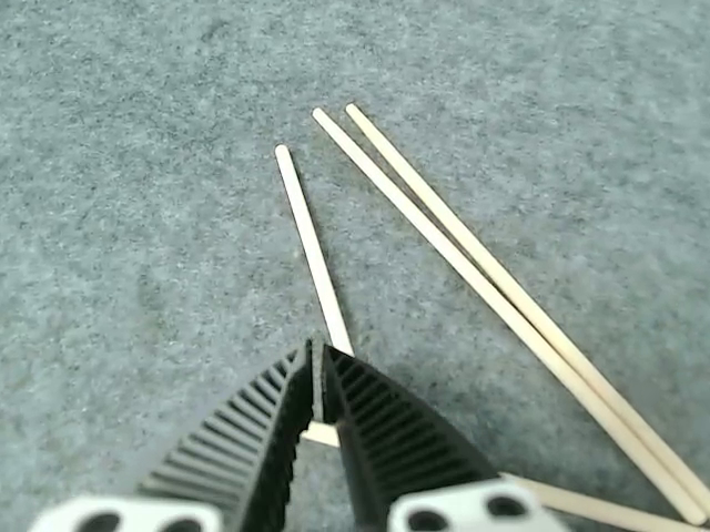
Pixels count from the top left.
In camera coordinates, point <550, 418> has a depth of 6.2 in.
From the look of it, point <578, 282> is 7.0 in from the camera.
From the viewpoint of this photo, point <49, 261> is 7.6 in away.
The depth of point <32, 231> is 7.8 in.
In this image, the depth of point <277, 32> is roughly 9.4 in.
In camera coordinates, point <483, 57> has a depth of 8.9 in.
Point <671, 146> appears at a camera distance of 7.9 in.
The segment joining point <49, 261> and point <483, 57> has a length of 7.9 in.
